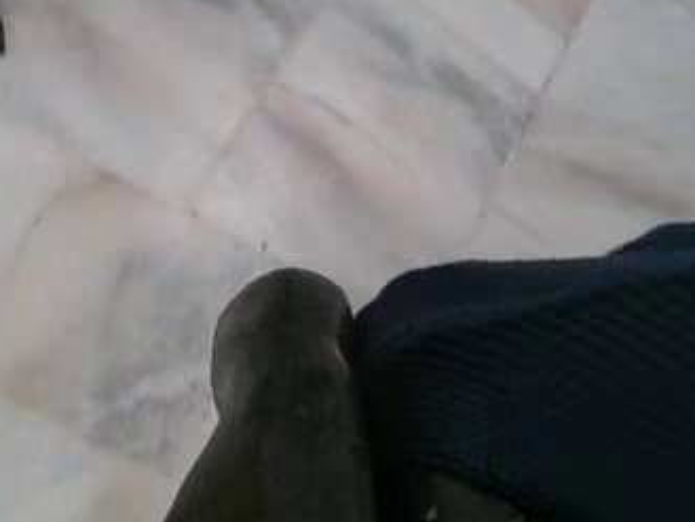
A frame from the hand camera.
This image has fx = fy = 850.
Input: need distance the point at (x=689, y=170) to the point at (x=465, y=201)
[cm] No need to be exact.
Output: Straight line: 31 cm.
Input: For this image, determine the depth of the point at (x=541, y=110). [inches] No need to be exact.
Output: The point at (x=541, y=110) sits about 40 in away.
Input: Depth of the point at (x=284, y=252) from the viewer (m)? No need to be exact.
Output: Approximately 0.82 m.
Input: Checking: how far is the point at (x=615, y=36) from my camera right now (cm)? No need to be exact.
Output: About 110 cm from the camera.
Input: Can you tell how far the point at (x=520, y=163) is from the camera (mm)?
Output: It's about 964 mm away.
